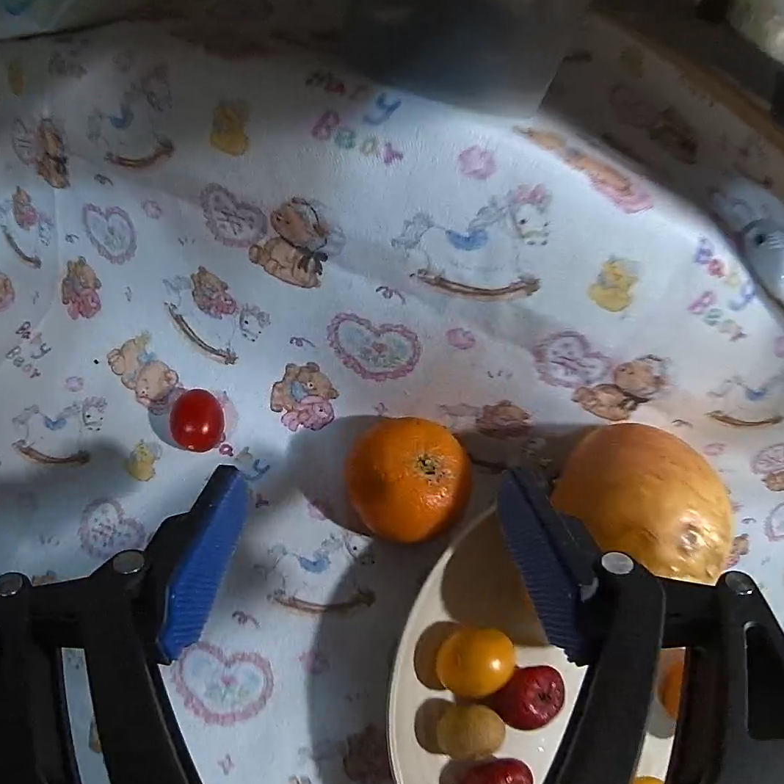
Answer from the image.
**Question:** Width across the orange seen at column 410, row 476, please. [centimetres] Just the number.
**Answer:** 4.7

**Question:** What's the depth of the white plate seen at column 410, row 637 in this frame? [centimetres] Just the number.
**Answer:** 12.7

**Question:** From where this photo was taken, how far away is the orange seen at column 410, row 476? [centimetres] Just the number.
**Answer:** 15.6

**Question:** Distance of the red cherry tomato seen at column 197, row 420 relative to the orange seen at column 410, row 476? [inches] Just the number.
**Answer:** 3.4

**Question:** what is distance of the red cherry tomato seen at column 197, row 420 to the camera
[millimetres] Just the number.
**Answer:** 172

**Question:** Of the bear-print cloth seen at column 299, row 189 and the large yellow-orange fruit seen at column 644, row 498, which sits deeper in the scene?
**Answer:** bear-print cloth

